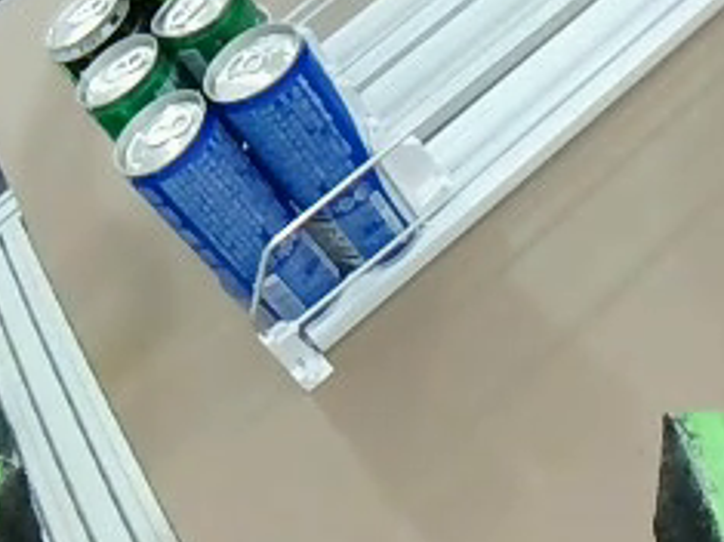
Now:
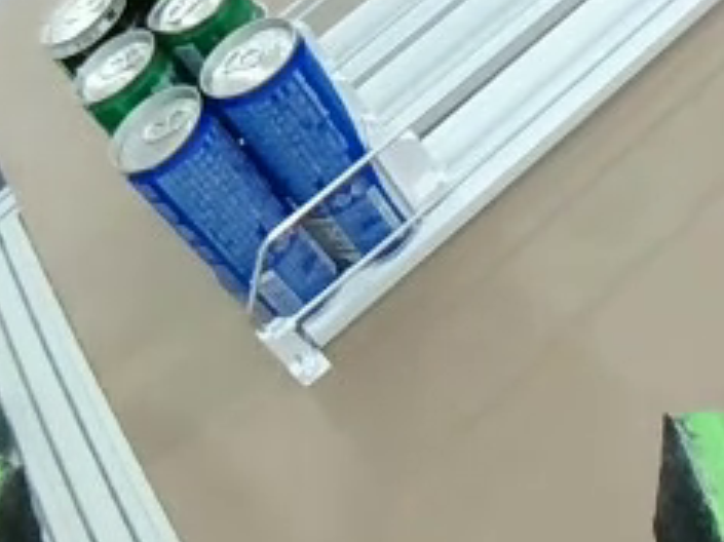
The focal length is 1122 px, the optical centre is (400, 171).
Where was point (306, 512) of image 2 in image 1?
[308, 516]
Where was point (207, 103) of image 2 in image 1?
[211, 107]
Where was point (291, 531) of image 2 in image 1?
[293, 534]
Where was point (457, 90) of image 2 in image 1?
[460, 95]
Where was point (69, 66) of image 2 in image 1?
[72, 70]
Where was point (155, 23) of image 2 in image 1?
[159, 27]
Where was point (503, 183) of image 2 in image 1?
[506, 188]
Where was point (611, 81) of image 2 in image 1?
[614, 87]
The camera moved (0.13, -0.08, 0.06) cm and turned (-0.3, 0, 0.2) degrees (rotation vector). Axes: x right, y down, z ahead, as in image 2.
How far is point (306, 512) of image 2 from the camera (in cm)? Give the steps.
Match in image 1: (308, 516)
Lens distortion: too large to triangulate
Depth by eye ≈ 50.4 cm
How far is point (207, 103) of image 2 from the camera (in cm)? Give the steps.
Match in image 1: (211, 107)
Lens distortion: small
Without the rotation = (211, 107) rotated by (0.3, 0, -0.2) degrees = (211, 102)
Shift in x = 211 − 207 = 4 px, too small to triangulate
Depth by eye ≈ 51.1 cm
